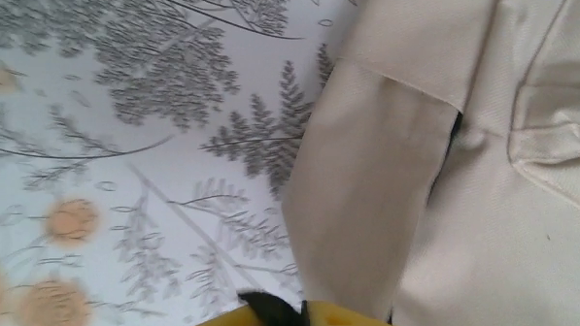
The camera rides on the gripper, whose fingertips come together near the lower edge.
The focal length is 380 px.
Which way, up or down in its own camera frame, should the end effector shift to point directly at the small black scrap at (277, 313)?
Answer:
up
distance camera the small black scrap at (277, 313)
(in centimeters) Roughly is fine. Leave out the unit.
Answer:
8
